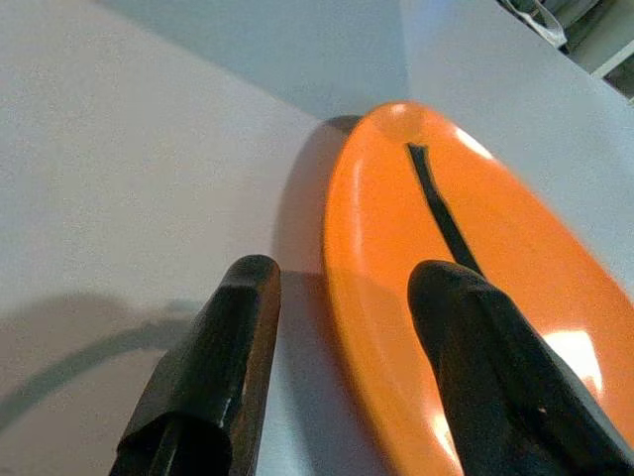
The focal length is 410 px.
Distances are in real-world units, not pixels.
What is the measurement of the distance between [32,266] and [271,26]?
0.168 meters

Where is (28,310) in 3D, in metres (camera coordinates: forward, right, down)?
(0.093, -0.068, 0.017)

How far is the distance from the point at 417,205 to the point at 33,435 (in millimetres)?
165

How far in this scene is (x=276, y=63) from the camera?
0.194m

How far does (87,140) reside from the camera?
123mm

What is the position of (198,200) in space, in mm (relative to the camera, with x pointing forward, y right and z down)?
(132, -40, -12)

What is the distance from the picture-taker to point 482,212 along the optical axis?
23.0 centimetres

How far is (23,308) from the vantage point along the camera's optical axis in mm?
93

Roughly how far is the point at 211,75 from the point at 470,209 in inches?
5.93

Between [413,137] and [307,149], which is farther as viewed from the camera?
[413,137]

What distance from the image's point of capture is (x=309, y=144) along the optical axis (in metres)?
0.175

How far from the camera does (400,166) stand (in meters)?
0.202

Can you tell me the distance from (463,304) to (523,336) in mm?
12

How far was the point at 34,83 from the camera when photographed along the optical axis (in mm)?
122

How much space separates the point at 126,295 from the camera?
0.106 metres

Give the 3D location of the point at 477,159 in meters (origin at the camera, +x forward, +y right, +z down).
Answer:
(0.241, 0.095, -0.047)

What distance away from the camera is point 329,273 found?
136 millimetres

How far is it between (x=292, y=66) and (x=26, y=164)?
5.10 inches

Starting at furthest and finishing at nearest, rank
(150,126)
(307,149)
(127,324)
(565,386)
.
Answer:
(307,149) > (150,126) > (127,324) > (565,386)

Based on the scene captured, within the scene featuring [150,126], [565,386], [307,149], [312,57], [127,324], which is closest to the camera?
[565,386]

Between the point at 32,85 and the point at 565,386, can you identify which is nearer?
the point at 565,386

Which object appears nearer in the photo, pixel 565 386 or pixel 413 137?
pixel 565 386

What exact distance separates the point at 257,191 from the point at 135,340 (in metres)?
0.066
